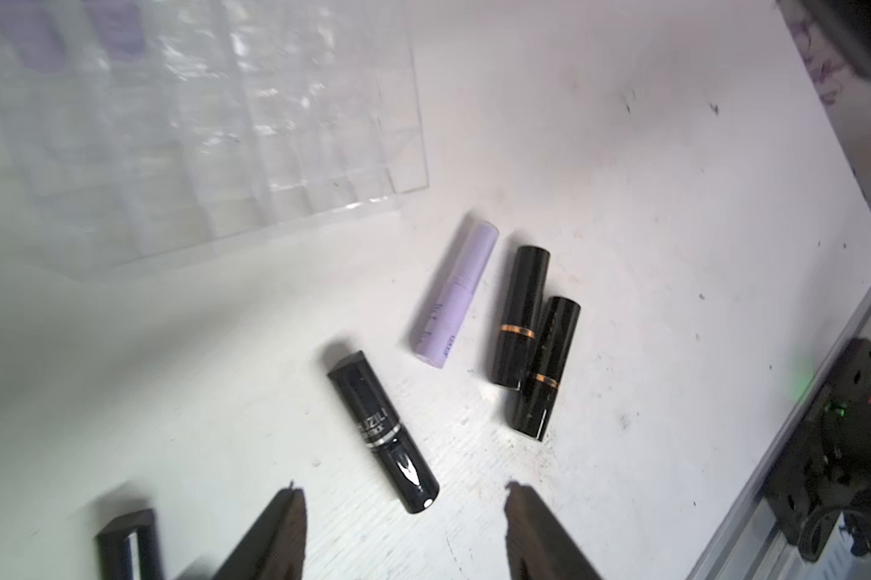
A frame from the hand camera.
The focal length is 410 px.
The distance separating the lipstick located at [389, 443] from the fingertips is 10.2cm.
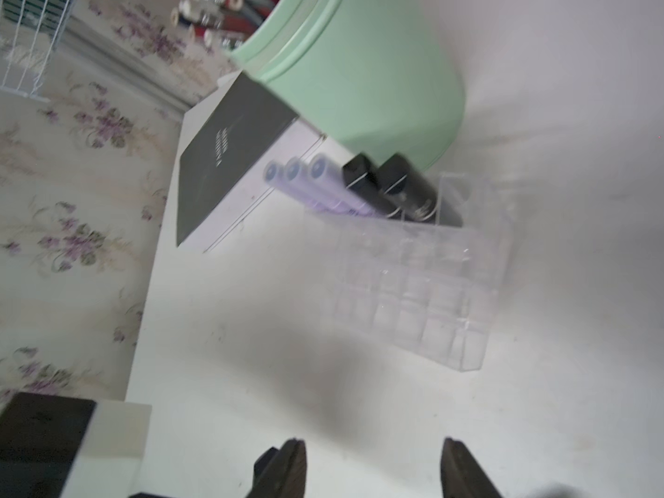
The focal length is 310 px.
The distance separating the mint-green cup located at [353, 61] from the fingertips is 18.5cm.
